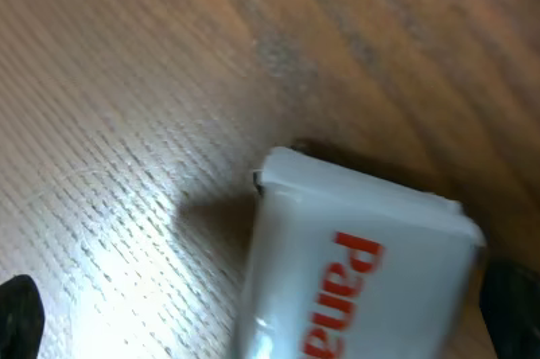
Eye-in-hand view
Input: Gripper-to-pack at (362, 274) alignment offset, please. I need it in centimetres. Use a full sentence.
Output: Aligning the claw with the pack at (362, 274) in the end effector's frame takes 2.4cm right and 0.7cm up.
